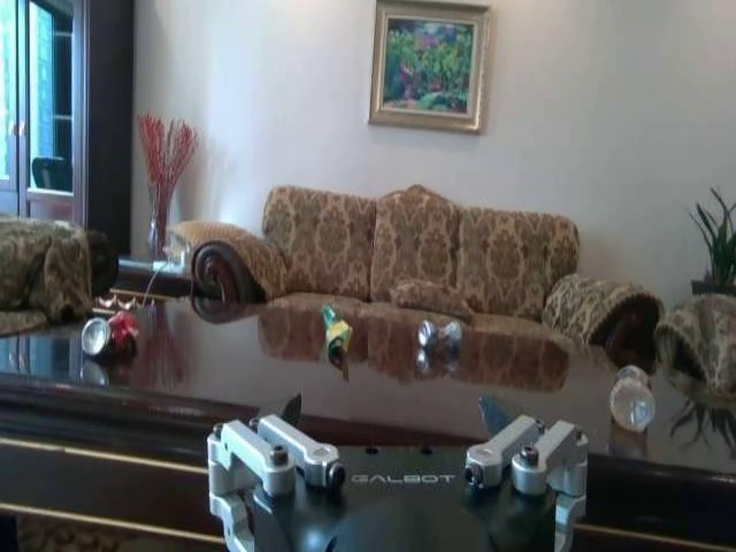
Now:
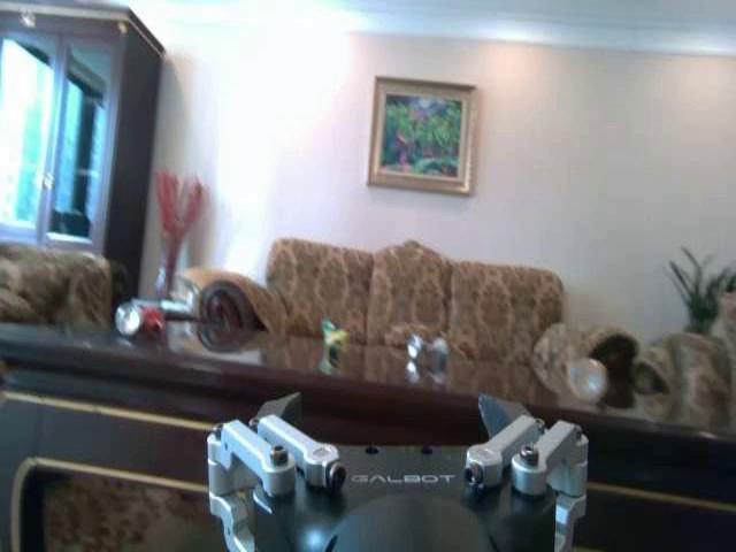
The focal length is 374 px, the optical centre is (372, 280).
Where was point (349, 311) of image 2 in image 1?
[351, 263]
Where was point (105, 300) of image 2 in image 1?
[85, 275]
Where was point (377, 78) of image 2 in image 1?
[378, 0]
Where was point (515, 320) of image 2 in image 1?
[527, 270]
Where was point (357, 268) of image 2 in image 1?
[358, 217]
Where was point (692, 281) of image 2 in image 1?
[718, 225]
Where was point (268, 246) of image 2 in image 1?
[264, 196]
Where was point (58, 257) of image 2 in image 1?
[27, 229]
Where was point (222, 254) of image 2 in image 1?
[216, 202]
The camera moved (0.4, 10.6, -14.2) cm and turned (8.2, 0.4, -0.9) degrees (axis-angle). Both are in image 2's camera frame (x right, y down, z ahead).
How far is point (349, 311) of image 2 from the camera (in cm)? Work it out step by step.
Match in image 1: (351, 263)
Lens distortion: small, but non-square pixels can throw off triangulation
Depth ≈ 249.9 cm
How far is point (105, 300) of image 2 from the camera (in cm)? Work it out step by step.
Match in image 1: (85, 275)
Lens distortion: small
Corrected for the turn = (85, 275) rotated by (-8.2, -0.4, 0.9) degrees = (78, 324)
Disparity in x = 78 − 105 = -27 px
Pixels from centre = 78 − 372 = -294 px
Depth = (focal length × move right − pixels from centre × move ahead) / disparity = (374 × 0.4 − (-294) × (-14.2)) / (-27) = (149.6 − 4174.8) / (-27) = -4025.2 / (-27) = 149.1 cm
